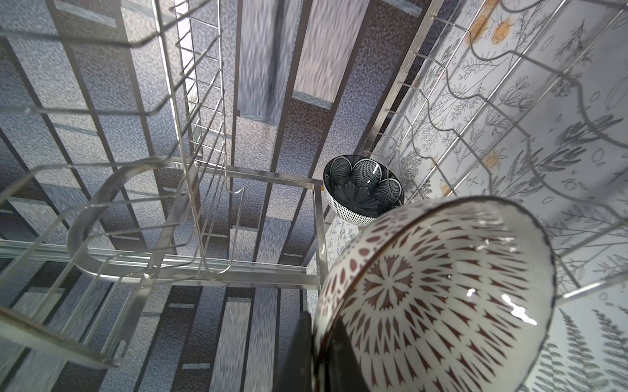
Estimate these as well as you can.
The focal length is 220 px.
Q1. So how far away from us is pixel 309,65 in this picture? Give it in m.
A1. Roughly 0.384 m.

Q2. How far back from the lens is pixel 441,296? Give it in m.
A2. I'd say 0.133 m.

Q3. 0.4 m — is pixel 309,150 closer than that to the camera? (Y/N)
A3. N

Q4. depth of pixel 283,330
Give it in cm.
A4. I'd estimate 74.3 cm.

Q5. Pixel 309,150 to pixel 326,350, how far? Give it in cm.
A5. 45.8 cm

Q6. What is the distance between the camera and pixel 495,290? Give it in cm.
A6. Approximately 11.9 cm.

